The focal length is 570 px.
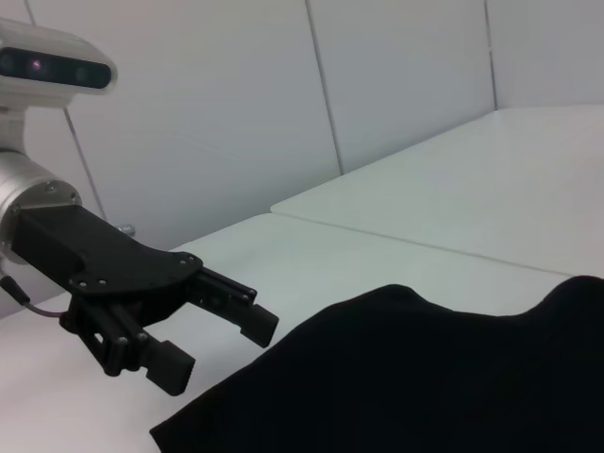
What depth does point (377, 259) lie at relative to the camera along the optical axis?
61.4 cm

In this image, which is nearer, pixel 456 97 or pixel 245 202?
pixel 245 202

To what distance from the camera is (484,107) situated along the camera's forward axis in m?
1.192

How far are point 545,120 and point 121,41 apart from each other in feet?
2.360

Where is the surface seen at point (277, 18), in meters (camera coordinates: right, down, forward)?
(-0.048, -0.329, 0.903)

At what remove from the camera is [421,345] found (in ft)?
1.398

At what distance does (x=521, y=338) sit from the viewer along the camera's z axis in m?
0.406

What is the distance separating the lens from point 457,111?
3.800ft

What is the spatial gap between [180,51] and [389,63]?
1.297ft

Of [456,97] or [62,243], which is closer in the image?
[62,243]

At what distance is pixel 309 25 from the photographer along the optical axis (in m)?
0.937

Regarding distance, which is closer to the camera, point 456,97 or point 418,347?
point 418,347

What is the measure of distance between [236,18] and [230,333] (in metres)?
0.535

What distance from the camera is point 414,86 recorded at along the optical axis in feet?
3.573

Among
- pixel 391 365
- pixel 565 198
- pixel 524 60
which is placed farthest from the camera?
pixel 524 60

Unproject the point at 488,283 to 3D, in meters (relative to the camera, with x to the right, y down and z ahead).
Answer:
(0.157, 0.049, 0.500)

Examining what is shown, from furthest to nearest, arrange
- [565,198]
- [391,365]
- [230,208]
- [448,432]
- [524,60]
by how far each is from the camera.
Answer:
1. [524,60]
2. [230,208]
3. [565,198]
4. [391,365]
5. [448,432]

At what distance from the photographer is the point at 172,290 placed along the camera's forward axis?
36.6 cm

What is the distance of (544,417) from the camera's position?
0.334 m

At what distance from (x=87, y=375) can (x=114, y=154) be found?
15.16 inches

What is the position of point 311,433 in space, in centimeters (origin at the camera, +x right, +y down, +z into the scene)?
(0.2, 13.1, 36.5)

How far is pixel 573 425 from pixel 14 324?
0.623m

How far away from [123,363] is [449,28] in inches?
38.65
